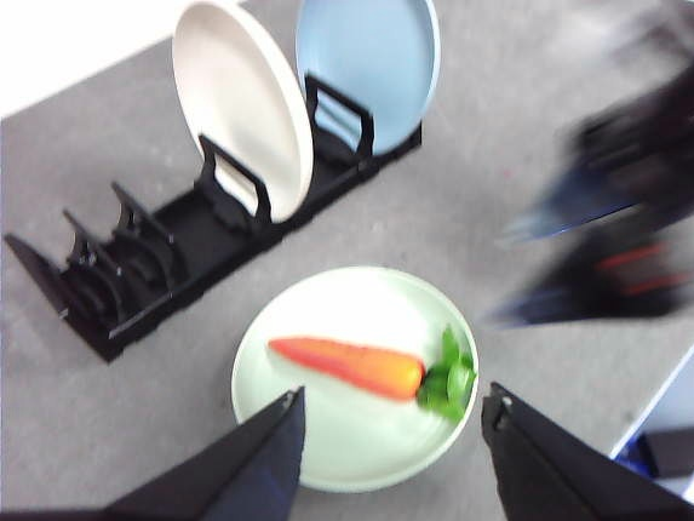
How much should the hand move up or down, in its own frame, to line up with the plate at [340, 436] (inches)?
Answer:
You'd move 7.6 in down.
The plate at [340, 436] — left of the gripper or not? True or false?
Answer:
True
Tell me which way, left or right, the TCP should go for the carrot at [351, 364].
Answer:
It's left for the carrot at [351, 364].
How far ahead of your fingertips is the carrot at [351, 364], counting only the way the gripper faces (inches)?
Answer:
Something like 11.3 in.
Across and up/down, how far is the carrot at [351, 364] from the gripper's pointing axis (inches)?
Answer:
Move 1.4 in left and 5.6 in down.
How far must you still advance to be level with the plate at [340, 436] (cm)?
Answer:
Still 26.0 cm.
